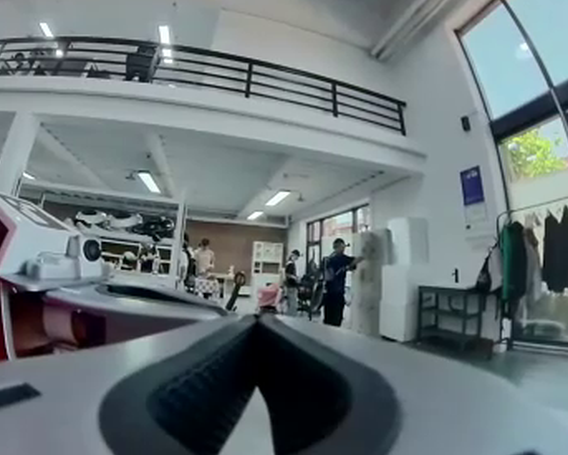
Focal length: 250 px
- Relative to the camera, is the surface at (257, 30) farther off than the surface at (48, 52)? True or false?
= True
- how far away is the surface at (336, 60) from the surface at (257, 30)
I need it in m.
= 1.45
- How far back from the lens is the surface at (249, 119) (m)?
= 2.70
- Please verify whether the lens is less than 2 m from the surface at (484, 83). True or false?
= False
- I'd like the distance from the camera to the surface at (138, 144). I need it in m.
= 3.37
- Please tell me whether the surface at (250, 73) or the surface at (336, 60) is farther from the camera.
= surface at (336, 60)
